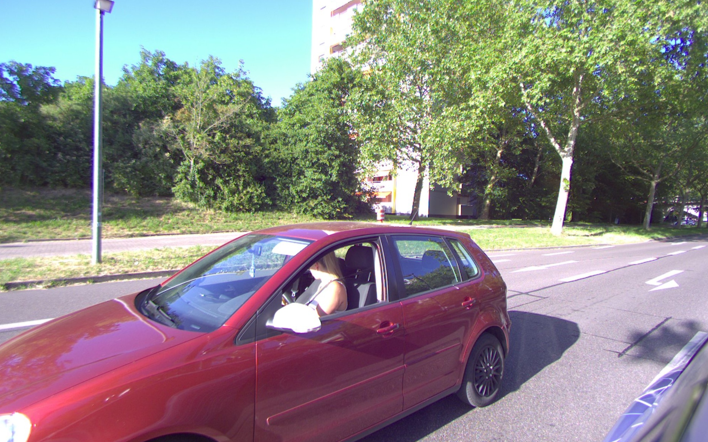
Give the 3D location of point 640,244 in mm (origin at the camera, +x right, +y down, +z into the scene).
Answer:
(15819, 1259, 20733)

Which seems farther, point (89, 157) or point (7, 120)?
point (89, 157)

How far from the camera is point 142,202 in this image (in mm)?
17920

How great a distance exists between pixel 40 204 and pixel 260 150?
10.4 meters

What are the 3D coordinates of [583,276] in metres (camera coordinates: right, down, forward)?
(5.93, 1.39, 9.72)

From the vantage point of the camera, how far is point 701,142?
30925 millimetres

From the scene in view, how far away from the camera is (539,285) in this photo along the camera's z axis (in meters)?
8.46

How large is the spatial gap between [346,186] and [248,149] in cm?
636

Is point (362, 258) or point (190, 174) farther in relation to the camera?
point (190, 174)

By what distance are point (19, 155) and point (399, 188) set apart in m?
38.1

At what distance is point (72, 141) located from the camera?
1801cm

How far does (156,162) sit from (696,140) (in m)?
40.8

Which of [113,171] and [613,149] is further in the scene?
[613,149]

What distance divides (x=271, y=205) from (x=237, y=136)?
4.86m

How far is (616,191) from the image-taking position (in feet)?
157

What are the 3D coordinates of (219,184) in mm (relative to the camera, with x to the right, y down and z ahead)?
(-7280, -1872, 19865)

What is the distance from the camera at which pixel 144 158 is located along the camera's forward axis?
19.2 meters

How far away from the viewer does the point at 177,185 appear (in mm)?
18803

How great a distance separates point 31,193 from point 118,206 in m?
3.58

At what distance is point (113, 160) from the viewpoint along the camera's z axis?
736 inches

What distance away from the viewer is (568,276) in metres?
9.65

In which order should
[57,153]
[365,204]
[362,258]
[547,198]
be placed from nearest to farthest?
1. [362,258]
2. [57,153]
3. [365,204]
4. [547,198]

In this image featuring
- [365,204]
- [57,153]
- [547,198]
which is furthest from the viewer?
[547,198]
